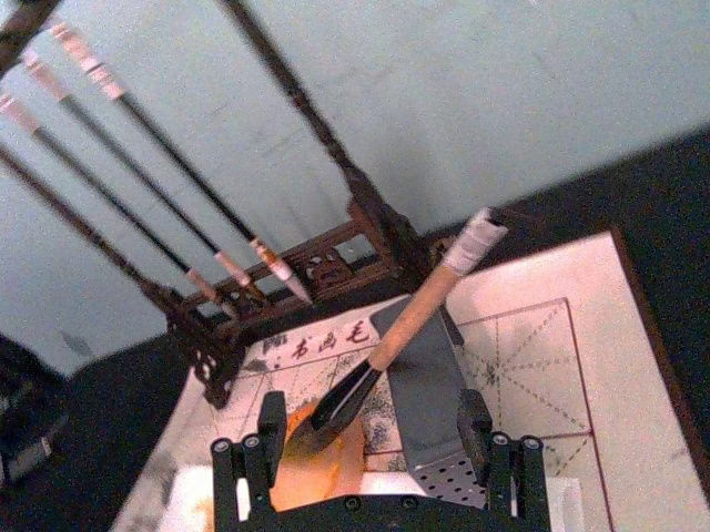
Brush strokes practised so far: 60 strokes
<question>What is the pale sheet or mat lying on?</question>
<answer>A dark surface</answer>
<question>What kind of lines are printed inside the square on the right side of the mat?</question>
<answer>Dashed lines cross through the middle of the square, some of them diagonal.</answer>
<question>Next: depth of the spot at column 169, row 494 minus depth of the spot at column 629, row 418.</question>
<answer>By about 7.2 inches.</answer>
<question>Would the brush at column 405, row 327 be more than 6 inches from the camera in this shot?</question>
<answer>yes</answer>
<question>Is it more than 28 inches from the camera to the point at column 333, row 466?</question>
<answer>no</answer>
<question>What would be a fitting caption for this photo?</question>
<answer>A robot gripper reaches over a calligraphy setup, with a large brush in front and more brushes hanging from a dark stand.</answer>
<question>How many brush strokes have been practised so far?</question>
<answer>60 strokes</answer>
